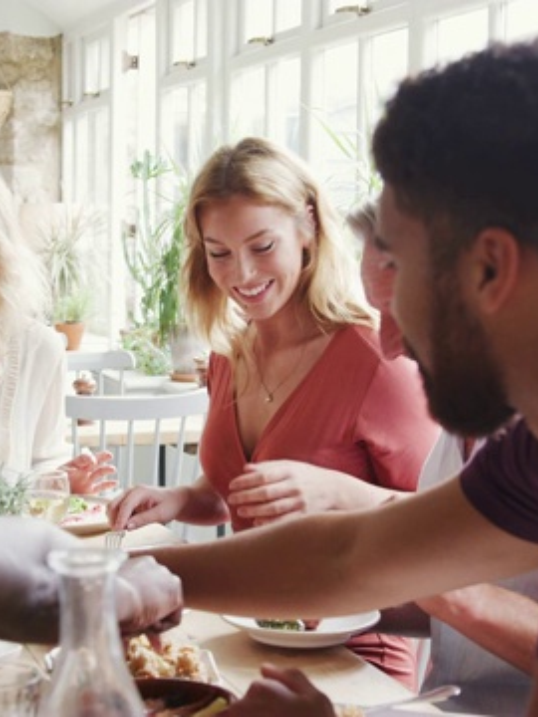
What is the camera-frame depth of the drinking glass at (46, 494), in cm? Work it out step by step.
Opposite edges: (55, 470), (55, 525)
True span across the view ~ 9.3 cm
Span in pixels = 525 - 470 = 55 px
Focal length ~ 1210 px
Depth = focal length * true span / span in pixels = 1210 * 9.3 / 55 = 204.6 cm
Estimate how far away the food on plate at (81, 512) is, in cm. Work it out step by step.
Opposite edges: (61, 519), (107, 519)
True span across the view ~ 8.9 cm
Span in pixels = 107 - 61 = 46 px
Depth = focal length * true span / span in pixels = 1210 * 8.9 / 46 = 234.1 cm
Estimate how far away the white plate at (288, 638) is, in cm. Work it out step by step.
Opposite edges: (226, 622), (380, 618)
True span across the view ~ 21.2 cm
Span in pixels = sqrt((380 - 226)**2 + (622 - 618)**2) = 154 px
Depth = focal length * true span / span in pixels = 1210 * 21.2 / 154 = 166.6 cm
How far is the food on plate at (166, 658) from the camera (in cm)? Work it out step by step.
Opposite edges: (125, 656), (204, 660)
True span across the view ~ 9.7 cm
Span in pixels = sqrt((204 - 125)**2 + (660 - 656)**2) = 79 px
Depth = focal length * true span / span in pixels = 1210 * 9.7 / 79 = 148.6 cm
